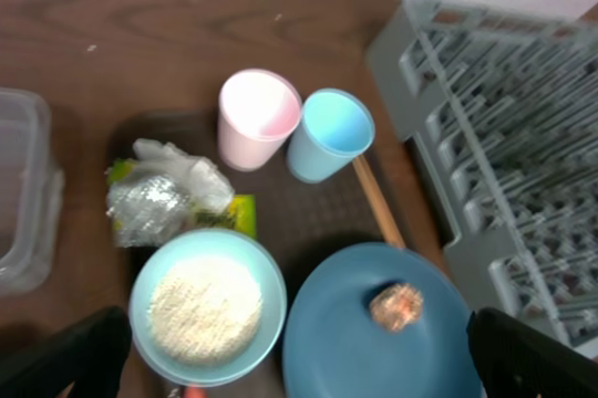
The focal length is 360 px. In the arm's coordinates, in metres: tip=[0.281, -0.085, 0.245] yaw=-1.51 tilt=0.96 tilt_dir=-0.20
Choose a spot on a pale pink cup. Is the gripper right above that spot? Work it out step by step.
Pale pink cup: pixel (259, 98)
Going straight down, the gripper lands at: (201, 357)
Gap right in the picture ≈ 0.022 m
Gap up in the picture ≈ 0.238 m
Picture right, in the arm's axes = (cos(yaw), sin(yaw)) = (cos(-1.51), sin(-1.51)) = (0.061, -0.998)
Picture up, in the arm's axes = (-sin(yaw), cos(yaw)) = (0.998, 0.061)
Move = gap right × picture right + gap up × picture up = 0.022 × (0.061, -0.998) + 0.238 × (0.998, 0.061) = (0.239, -0.007) m
Target = tip + move = (0.281, -0.085) + (0.239, -0.007) = (0.520, -0.092) m
Distance to move = √(0.239² + (-0.007)²) = 0.239 m
Lined up (within 0.02 m)? 0.239 ≥ 0.02, so no
